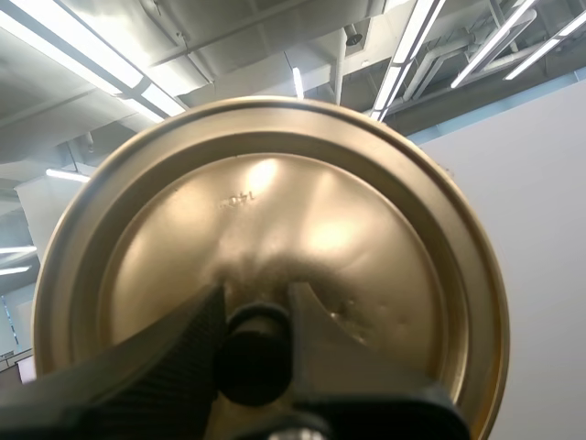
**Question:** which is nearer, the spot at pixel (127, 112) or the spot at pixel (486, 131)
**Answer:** spot at pixel (486, 131)

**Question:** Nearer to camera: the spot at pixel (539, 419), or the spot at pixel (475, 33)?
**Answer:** spot at pixel (539, 419)

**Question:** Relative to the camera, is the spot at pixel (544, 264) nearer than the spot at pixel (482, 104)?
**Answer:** yes

